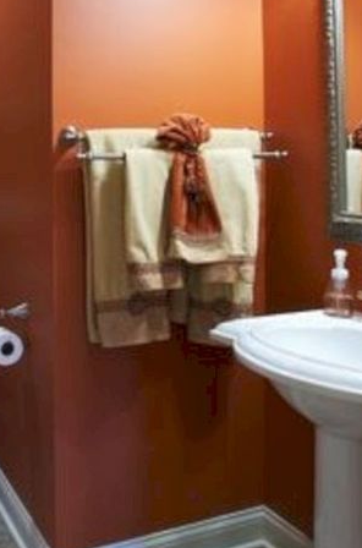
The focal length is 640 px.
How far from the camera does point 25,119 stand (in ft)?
6.34

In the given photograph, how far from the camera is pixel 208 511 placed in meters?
2.24

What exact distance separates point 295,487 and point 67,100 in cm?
137

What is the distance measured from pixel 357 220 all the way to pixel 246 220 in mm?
291

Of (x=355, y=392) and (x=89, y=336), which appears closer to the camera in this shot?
(x=355, y=392)

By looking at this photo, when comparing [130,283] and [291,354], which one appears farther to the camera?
[130,283]

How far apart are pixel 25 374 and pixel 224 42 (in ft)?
4.09

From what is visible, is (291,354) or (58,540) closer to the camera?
(291,354)

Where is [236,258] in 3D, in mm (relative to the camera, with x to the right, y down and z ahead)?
(148, -53, 1853)

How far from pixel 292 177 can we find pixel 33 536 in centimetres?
137

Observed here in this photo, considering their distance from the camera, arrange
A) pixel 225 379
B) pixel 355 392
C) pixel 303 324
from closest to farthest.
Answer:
pixel 355 392 → pixel 303 324 → pixel 225 379

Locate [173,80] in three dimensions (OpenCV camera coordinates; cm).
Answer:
(-2, -59, 190)

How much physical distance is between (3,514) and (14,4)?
1786mm

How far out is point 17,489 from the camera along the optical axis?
228cm

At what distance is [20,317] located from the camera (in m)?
2.07

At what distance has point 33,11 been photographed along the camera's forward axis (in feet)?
5.91

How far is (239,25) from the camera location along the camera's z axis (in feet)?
6.62

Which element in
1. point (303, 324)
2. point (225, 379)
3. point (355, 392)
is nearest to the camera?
point (355, 392)

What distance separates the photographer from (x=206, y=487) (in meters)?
2.22

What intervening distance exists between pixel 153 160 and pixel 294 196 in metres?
0.52

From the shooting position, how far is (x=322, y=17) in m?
1.83

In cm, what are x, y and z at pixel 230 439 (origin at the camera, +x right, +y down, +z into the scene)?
(14, 51, 224)

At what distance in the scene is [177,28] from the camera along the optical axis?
1.89 meters
